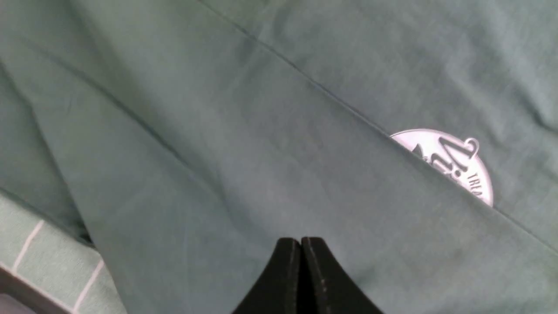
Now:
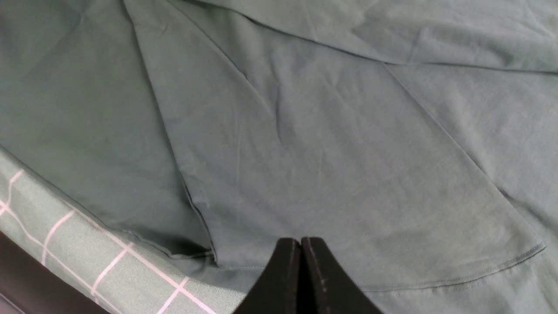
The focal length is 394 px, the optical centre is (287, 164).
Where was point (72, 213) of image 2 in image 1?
[36, 221]
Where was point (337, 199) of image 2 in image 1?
[347, 168]
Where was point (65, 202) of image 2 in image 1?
[27, 209]
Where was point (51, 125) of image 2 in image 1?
out of view
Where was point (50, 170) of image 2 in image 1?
[5, 174]
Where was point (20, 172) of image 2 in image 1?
out of view
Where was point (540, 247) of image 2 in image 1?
out of view
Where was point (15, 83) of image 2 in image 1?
out of view
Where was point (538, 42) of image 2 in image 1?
out of view
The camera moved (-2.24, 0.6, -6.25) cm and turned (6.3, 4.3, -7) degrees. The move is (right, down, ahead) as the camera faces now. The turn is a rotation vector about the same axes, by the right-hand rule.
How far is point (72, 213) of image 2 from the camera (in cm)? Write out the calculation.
In image 1: (36, 221)
Lens distortion: small
Corrected for the turn = (36, 221) rotated by (-6.3, -4.3, 7) degrees = (-21, 235)
Disparity in x = -21 - 72 = -93 px
Pixels from centre = -21 - 287 = -308 px
Depth = (focal length * move right - pixels from centre * move ahead) / disparity = (394 * (-2.24) - (-308) * (-6.25)) / (-93) = (-882.56 - 1925) / (-93) = -2807.56 / (-93) = 30.2 cm
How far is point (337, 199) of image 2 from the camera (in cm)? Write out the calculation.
In image 1: (347, 168)
Lens distortion: small
Corrected for the turn = (347, 168) rotated by (-6.3, -4.3, 7) degrees = (314, 217)
Disparity in x = 314 - 337 = -23 px
Pixels from centre = 314 - 287 = 27 px
Depth = (focal length * move right - pixels from centre * move ahead) / disparity = (394 * (-2.24) - 27 * (-6.25)) / (-23) = (-882.56 - (-168.75)) / (-23) = -713.81 / (-23) = 31.0 cm
